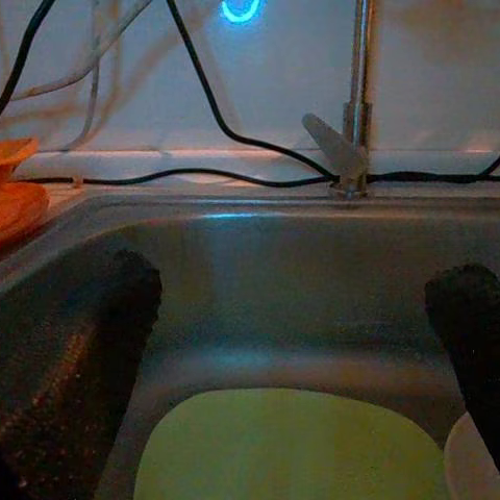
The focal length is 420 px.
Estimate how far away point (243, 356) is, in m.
0.408
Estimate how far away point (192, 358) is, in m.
0.399
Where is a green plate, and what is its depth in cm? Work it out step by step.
Position in the image: (289, 449)
Edge pixels: (147, 444), (434, 444)
Size in pixels = 434 − 147 = 287 px
Physical size ≈ 22.7 cm
Depth = focal length × physical size ÷ size in pixels = 420 × 22.7 ÷ 287 = 33.2 cm
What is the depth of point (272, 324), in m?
0.406
